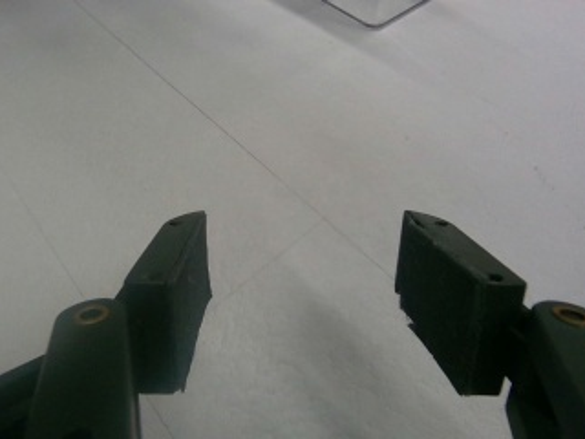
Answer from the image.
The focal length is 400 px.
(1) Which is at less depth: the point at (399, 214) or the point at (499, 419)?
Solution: the point at (499, 419)
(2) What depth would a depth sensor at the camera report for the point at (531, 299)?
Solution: 15.0 cm
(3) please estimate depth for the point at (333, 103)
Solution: 20.4 cm
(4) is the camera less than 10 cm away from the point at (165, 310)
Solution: yes
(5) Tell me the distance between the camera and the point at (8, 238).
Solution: 16.0 cm
